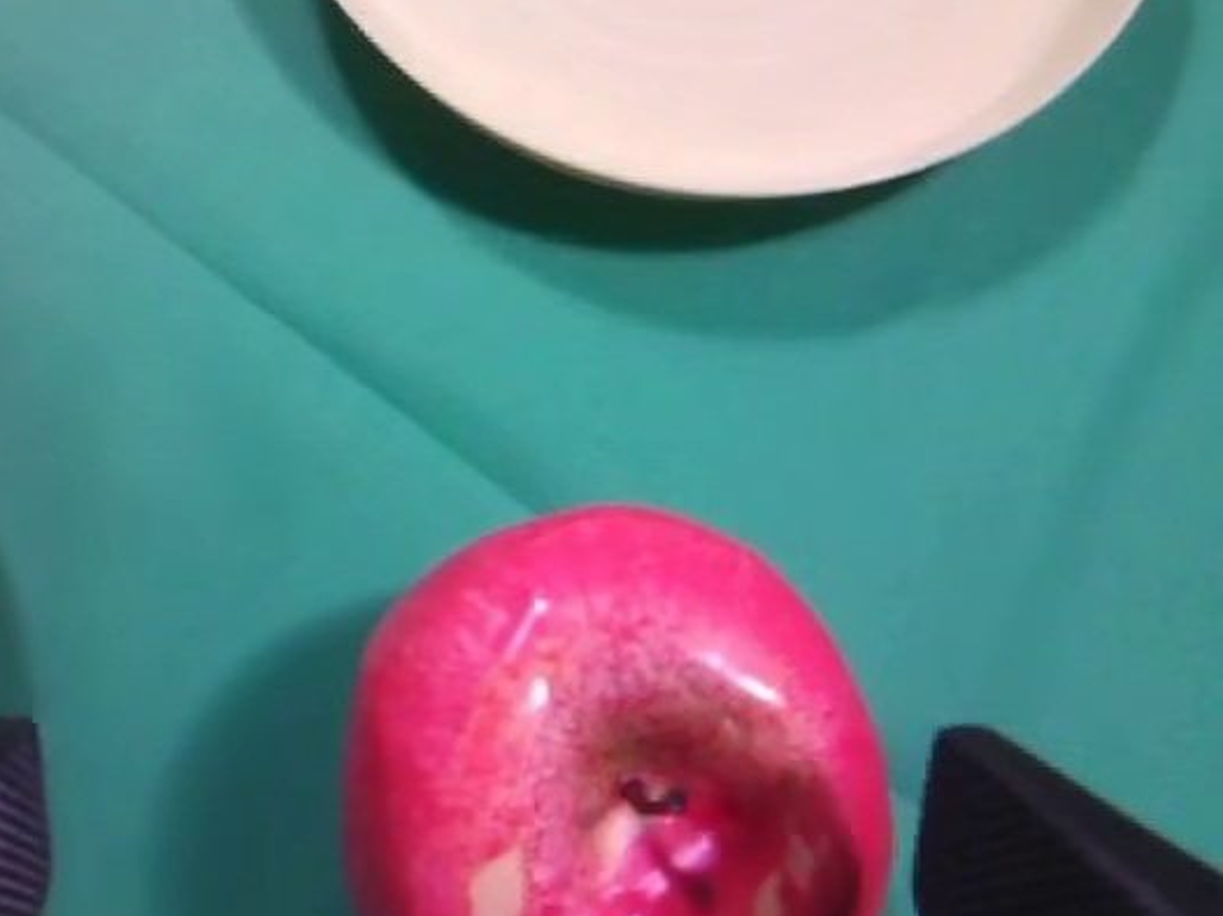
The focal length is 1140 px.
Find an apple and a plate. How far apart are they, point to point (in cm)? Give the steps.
Apple: at (621, 807), depth: about 13.6 cm
Plate: at (677, 68), depth: about 22.7 cm
Gap in the image plane: about 12.2 cm
Depth gap = 22.7 - 13.6 = 9.1 cm
Distance = sqrt(gap in the image plane^2 + depth gap^2) = sqrt(12.2^2 + 9.1^2) = 15.2 cm
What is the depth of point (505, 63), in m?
0.227
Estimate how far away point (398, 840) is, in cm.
13.6
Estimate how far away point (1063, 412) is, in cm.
22.1
